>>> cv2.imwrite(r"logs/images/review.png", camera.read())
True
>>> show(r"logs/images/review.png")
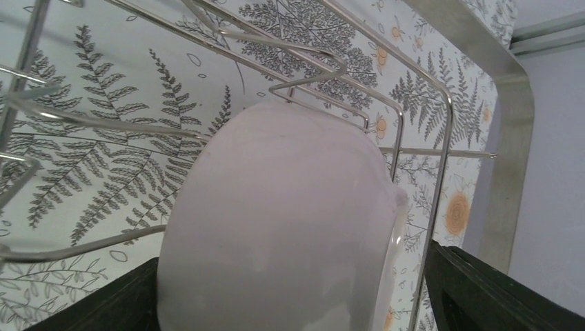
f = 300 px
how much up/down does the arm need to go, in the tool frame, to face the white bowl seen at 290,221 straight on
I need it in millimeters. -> 25 millimetres up
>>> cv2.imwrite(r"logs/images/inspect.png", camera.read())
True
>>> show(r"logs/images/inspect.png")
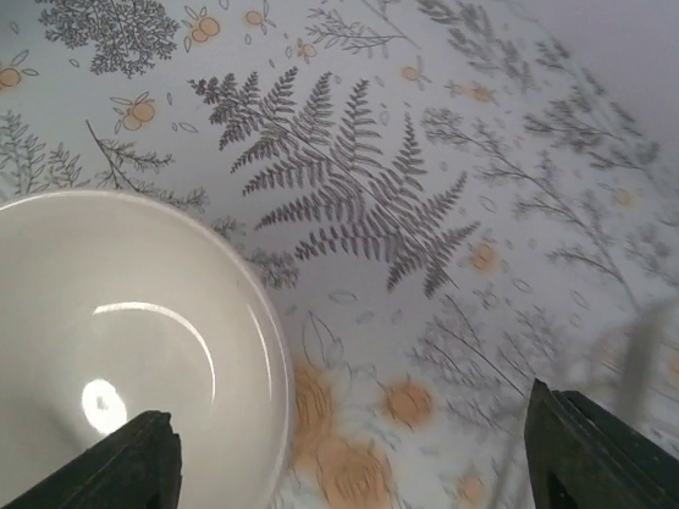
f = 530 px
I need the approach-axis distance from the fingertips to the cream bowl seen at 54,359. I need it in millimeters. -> ~80 millimetres
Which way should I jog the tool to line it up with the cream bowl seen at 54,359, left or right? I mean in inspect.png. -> Left
